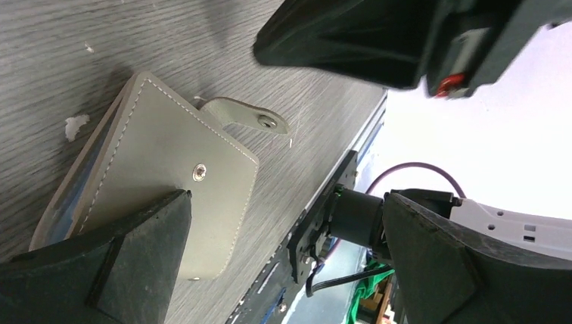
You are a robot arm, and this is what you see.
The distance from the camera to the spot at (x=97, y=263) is 3.1 inches.
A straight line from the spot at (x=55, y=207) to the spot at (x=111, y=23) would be 2.7 inches long.
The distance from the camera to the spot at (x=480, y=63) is 4.4 inches.
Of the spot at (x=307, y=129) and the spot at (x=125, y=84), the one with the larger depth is the spot at (x=307, y=129).
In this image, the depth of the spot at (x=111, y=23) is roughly 4.6 inches.
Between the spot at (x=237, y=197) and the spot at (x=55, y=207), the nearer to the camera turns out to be the spot at (x=55, y=207).
